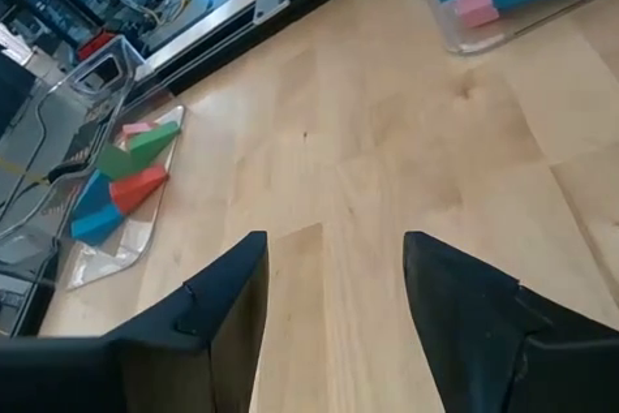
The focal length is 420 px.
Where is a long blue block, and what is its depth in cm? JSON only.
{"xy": [93, 228], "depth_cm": 45.0}
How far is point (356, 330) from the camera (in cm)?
23.5
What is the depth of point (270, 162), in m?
0.368
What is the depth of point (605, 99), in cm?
22.4
